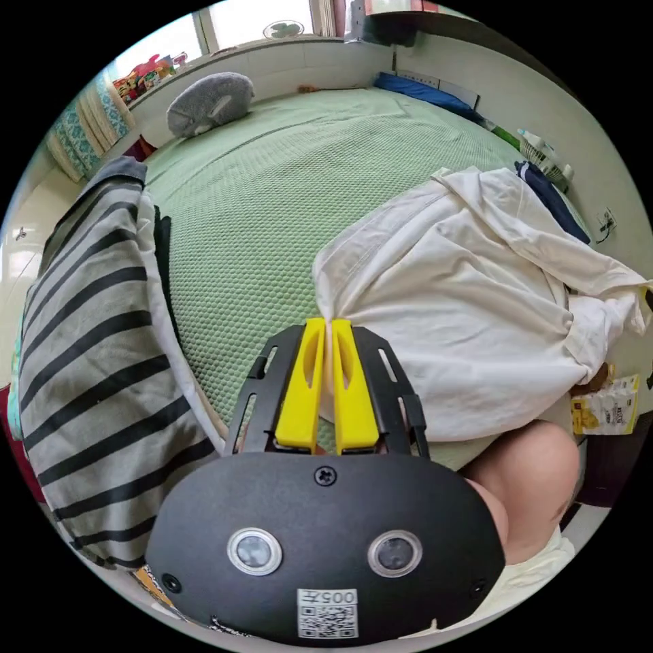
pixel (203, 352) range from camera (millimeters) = 155
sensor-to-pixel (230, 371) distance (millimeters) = 152
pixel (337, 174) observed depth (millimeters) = 203
